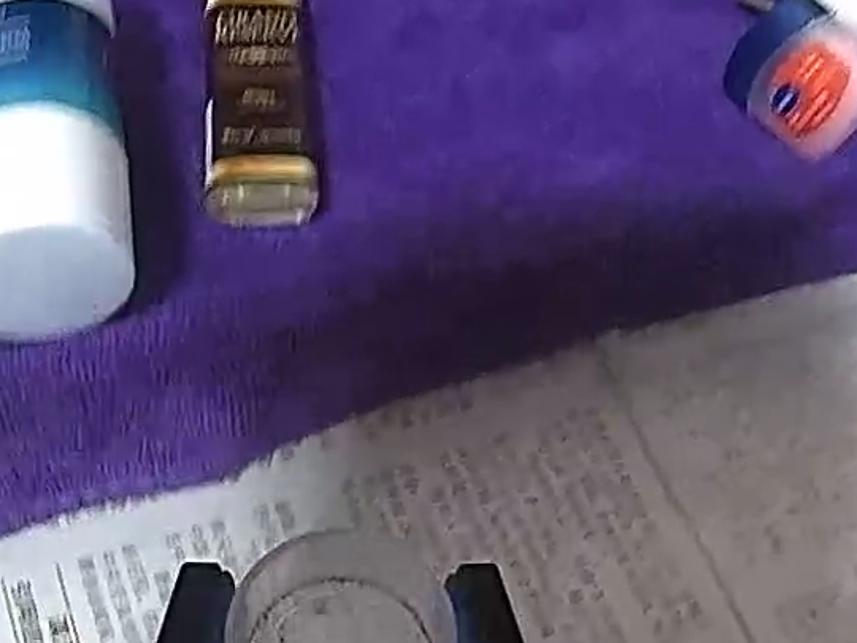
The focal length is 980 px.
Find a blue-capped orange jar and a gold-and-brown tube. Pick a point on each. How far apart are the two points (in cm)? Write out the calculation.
Blue-capped orange jar: at (805, 78), depth ≈ 21.1 cm
Gold-and-brown tube: at (257, 94), depth ≈ 20.4 cm
Difference across the image ≈ 13.1 cm
Depth difference = 21.1 - 20.4 = 0.7 cm
Straight-line distance = sqrt(difference across the image^2 + depth difference^2) = sqrt(13.1^2 + 0.7^2) = 13.1 cm
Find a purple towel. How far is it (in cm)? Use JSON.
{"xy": [484, 11], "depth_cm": 24.2}
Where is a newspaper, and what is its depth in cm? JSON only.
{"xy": [670, 483], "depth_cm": 18.1}
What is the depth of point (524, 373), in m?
0.19
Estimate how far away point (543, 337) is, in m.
0.18
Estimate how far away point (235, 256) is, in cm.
19.2
